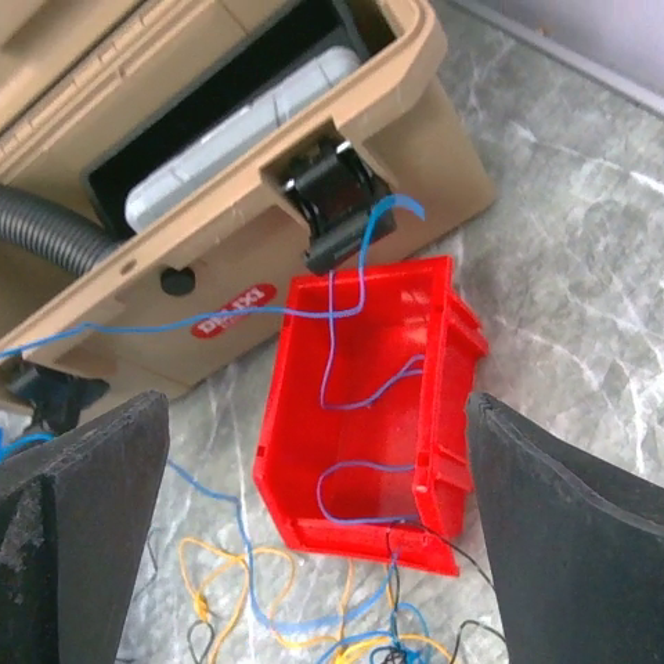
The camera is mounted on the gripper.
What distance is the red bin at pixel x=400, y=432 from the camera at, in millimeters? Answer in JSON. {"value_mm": 418}
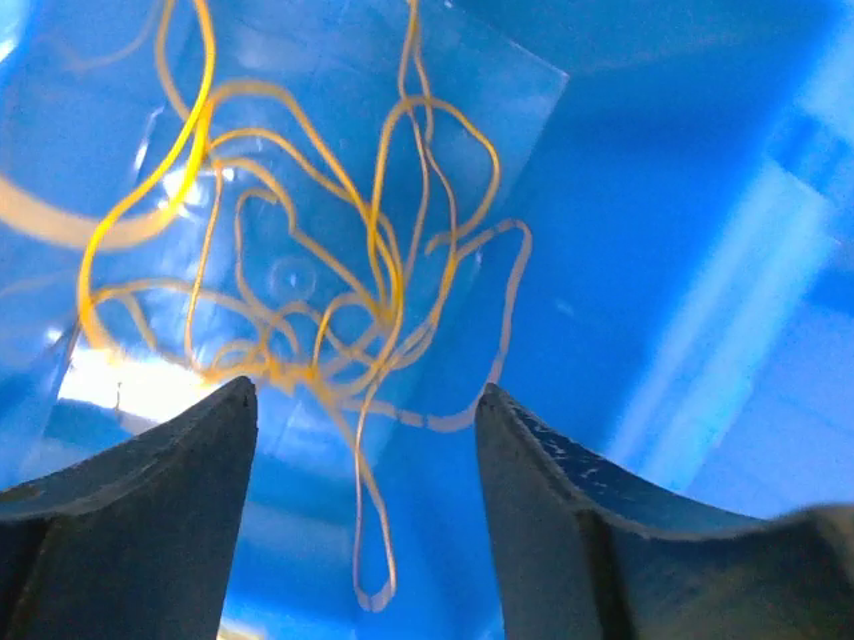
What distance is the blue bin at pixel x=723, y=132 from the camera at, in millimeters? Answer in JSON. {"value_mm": 128}
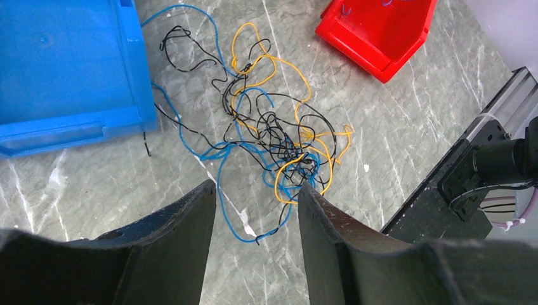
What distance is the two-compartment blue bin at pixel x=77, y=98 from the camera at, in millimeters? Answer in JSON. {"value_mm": 257}
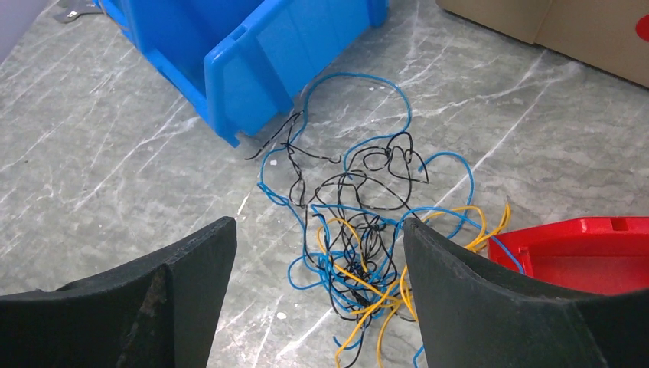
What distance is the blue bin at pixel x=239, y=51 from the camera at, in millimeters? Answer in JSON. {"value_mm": 248}
